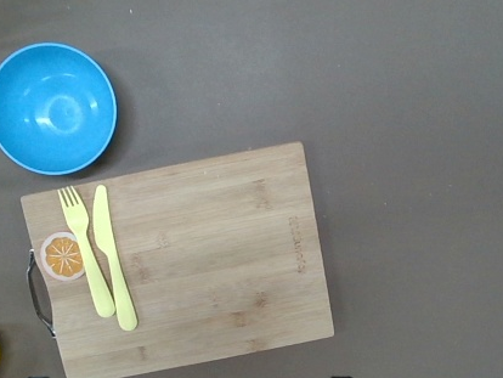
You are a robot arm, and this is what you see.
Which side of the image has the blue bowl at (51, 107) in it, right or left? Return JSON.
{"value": "left"}
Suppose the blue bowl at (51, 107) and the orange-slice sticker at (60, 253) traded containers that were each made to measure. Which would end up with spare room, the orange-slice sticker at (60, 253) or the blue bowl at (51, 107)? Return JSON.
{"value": "the orange-slice sticker"}
